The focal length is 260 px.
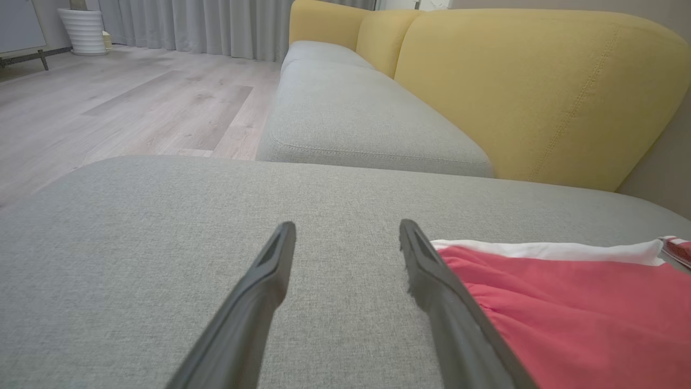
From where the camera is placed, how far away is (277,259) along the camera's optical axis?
3.21 inches

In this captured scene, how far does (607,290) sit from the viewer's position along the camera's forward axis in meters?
0.219

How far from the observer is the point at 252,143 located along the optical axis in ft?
4.167

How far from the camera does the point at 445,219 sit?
0.301 metres

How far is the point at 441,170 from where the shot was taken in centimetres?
59.6

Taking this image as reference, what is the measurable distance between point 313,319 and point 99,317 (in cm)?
14.1

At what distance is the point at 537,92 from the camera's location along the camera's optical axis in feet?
1.901

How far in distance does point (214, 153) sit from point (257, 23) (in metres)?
2.759

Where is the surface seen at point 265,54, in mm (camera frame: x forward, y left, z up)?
(3244, 990, 1884)

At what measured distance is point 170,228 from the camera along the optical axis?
0.784 ft

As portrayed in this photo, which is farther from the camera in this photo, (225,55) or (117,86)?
(225,55)

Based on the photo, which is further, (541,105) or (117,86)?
(117,86)

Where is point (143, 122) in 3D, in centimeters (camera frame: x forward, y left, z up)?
(129.5, 101.3, 41.9)

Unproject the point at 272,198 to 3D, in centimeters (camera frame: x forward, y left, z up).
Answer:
(29.7, 8.2, 0.9)

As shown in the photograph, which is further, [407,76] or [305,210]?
[407,76]

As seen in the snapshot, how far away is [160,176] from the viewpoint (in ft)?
1.034

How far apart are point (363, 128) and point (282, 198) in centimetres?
36.4

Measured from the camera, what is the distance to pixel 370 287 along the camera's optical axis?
0.212 metres

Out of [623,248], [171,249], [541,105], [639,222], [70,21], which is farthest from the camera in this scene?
[70,21]

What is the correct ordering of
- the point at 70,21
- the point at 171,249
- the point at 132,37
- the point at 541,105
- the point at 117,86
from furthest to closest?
the point at 132,37
the point at 70,21
the point at 117,86
the point at 541,105
the point at 171,249

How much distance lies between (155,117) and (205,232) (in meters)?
1.503

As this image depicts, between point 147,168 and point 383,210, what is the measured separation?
0.305 meters

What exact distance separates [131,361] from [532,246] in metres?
0.325
